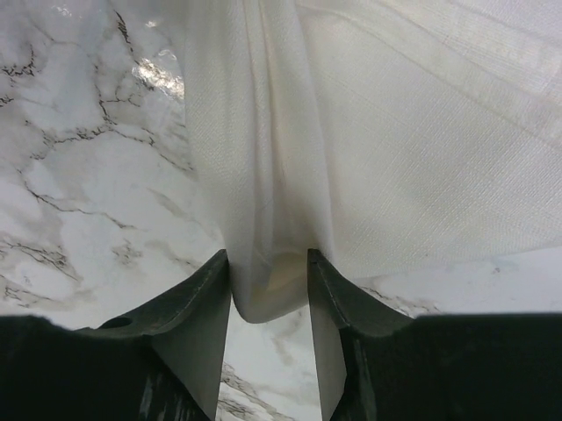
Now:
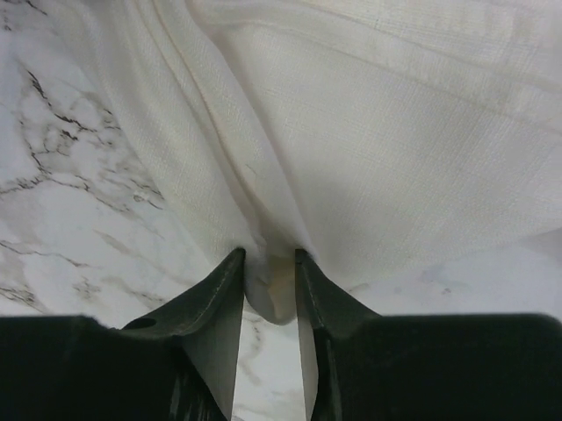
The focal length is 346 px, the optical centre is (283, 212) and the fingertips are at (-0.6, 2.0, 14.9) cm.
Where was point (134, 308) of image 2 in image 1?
[174, 276]
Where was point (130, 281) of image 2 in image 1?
[176, 247]
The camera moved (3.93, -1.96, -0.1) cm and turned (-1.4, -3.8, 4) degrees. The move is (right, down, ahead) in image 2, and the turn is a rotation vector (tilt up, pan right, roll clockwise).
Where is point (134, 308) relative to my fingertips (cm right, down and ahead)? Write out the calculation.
In image 1: (174, 276)
Lens distortion: small
With the camera's turn undone = (174, 276) rotated by (1.4, 3.8, -4) degrees = (203, 273)
Parallax in x = 203 - 134 = 69 px
Pixels from centre = 203 - 283 = -80 px
Depth = (focal length * move right - pixels from centre * move ahead) / parallax = (346 * 3.93 - (-80) * (-0.1)) / 69 = (1359.78 - 8) / 69 = 1351.78 / 69 = 19.6 cm
Right of the camera = (x - centre x) * depth / focal length = (134 - 283) * 19.6 / 346 = -8.4 cm
Down from the camera = (y - centre y) * depth / focal length = (308 - 212) * 19.6 / 346 = 5.4 cm
From the fingertips = (right, down, depth) - fingertips = (-8.4, 5.4, 19.6) - (-0.6, 2.0, 14.9) = (-7.8, 3.4, 4.7) cm
Between the fingers? no
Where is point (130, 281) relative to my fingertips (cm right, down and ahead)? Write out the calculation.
In image 1: (176, 247)
Lens distortion: small
With the camera's turn undone = (176, 247) rotated by (1.4, 3.8, -4) degrees = (203, 244)
Parallax in x = 203 - 130 = 73 px
Pixels from centre = 203 - 283 = -80 px
Depth = (focal length * move right - pixels from centre * move ahead) / parallax = (346 * 3.93 - (-80) * (-0.1)) / 73 = (1359.78 - 8) / 73 = 1351.78 / 73 = 18.5 cm
Right of the camera ≈ -8.3 cm
Down from the camera ≈ 3.8 cm
From the fingertips = (right, down, depth) - fingertips = (-8.3, 3.8, 18.5) - (-0.6, 2.0, 14.9) = (-7.7, 1.8, 3.6) cm
Between the fingers? no
